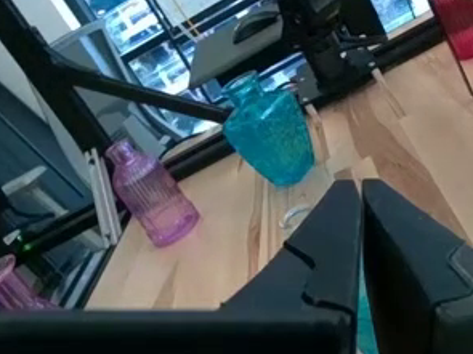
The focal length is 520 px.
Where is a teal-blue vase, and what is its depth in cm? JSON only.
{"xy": [265, 125], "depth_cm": 55.6}
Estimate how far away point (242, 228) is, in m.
0.556
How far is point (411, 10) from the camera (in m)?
1.129
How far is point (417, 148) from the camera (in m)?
0.516
